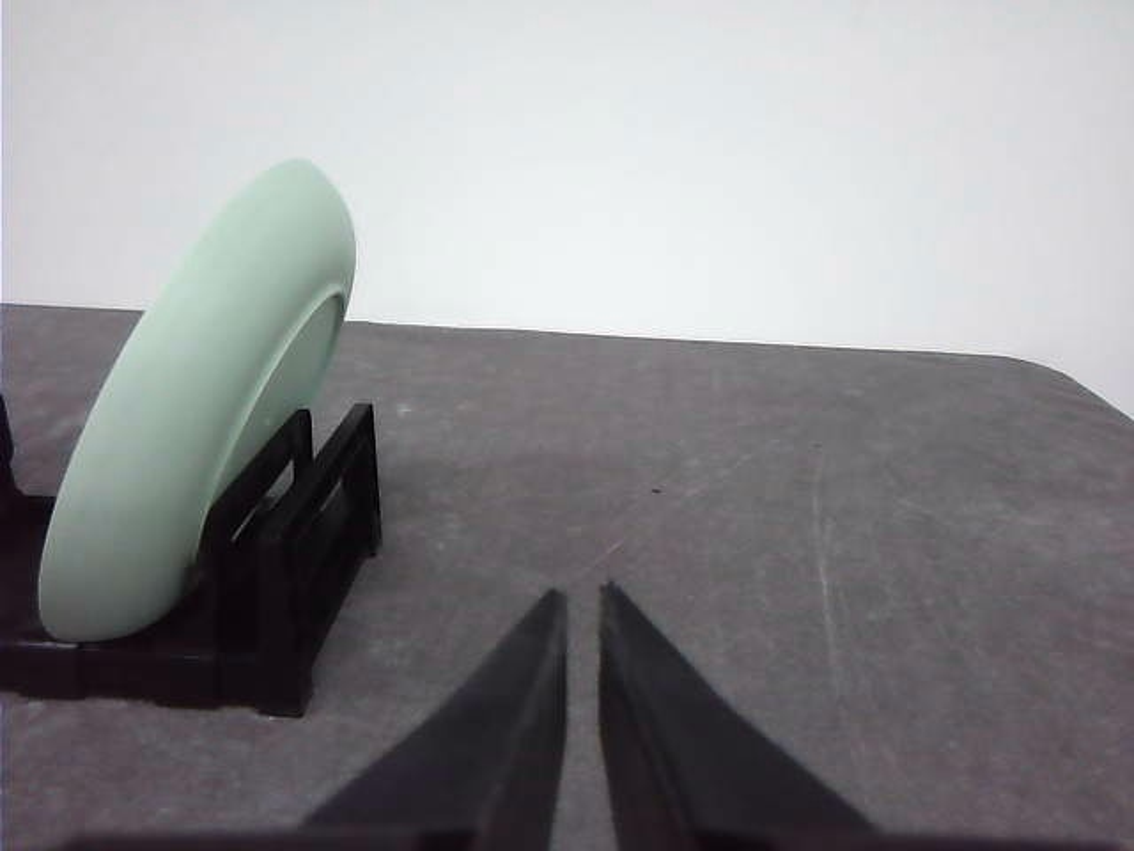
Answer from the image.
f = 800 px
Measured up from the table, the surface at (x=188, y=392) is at thirteen centimetres.
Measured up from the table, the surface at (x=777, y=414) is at zero centimetres.
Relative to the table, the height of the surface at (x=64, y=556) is nine centimetres.
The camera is twenty-three centimetres above the table.
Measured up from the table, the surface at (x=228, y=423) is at twelve centimetres.
